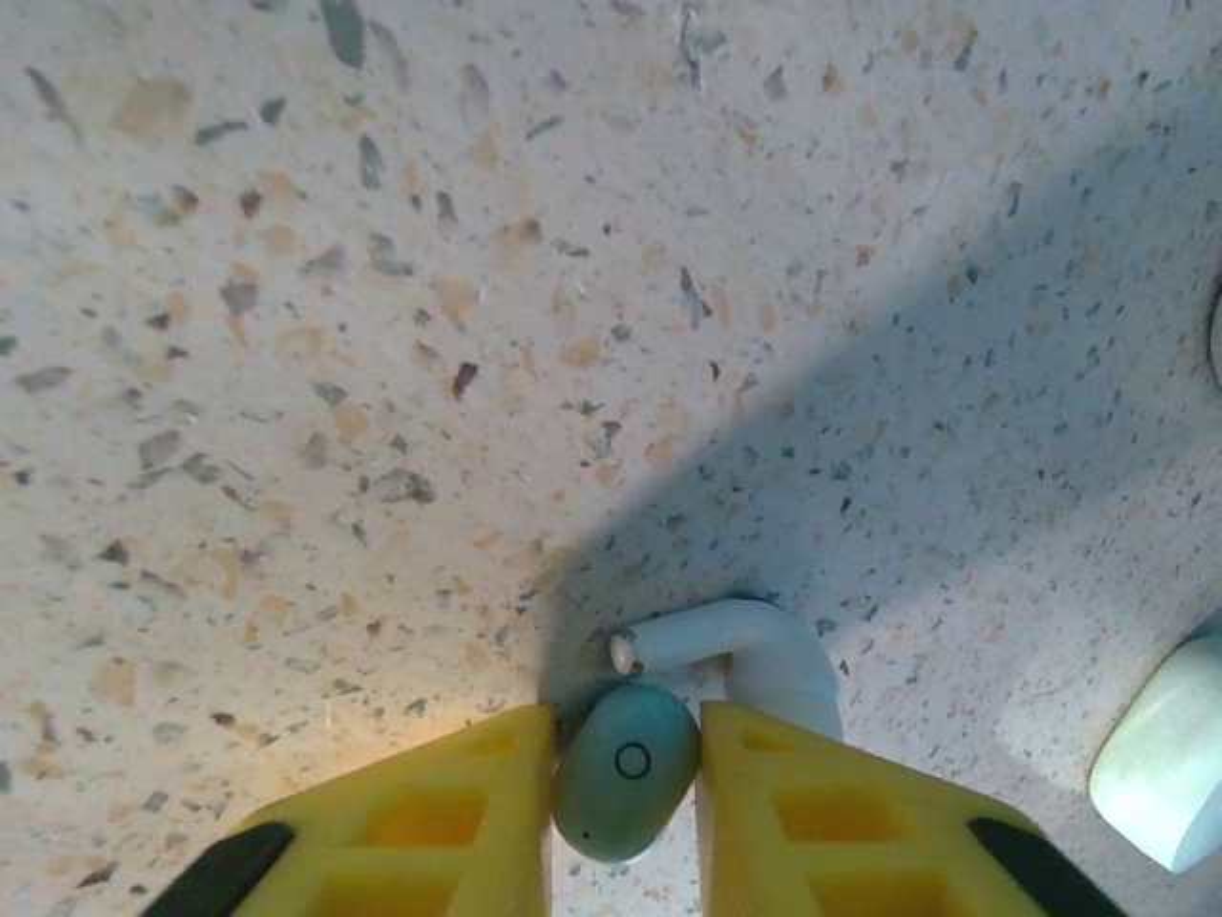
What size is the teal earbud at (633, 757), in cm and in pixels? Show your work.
Real size ~ 2.1 cm
Endpoints: (580, 850), (671, 693)
Apparent size = sqrt((671 - 580)**2 + (850 - 693)**2) = 181 px
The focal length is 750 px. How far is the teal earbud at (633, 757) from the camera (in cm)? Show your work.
Depth = focal length * real size / apparent size = 750 * 2.1 / 181 = 8.7 cm
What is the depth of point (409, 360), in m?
0.07
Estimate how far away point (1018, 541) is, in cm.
13.3
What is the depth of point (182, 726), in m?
0.07
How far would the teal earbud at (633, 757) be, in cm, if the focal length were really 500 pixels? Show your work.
Depth = focal length * real size / apparent size = 500 * 2.1 / 181 = 5.8 cm
